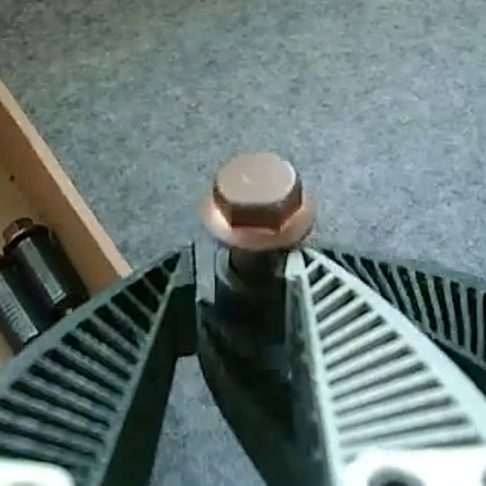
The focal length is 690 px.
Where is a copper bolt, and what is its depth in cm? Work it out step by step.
Location: (256, 210)
Opposite edges: (215, 181), (310, 229)
Span in the image = √((310 − 215)² + (229 − 181)²) = 106 px
Physical span ≈ 1.8 cm
Depth = focal length × physical span / span in the image = 690 × 1.8 / 106 = 11.7 cm
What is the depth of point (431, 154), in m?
0.361
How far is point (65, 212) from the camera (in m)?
0.261
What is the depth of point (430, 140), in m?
0.367
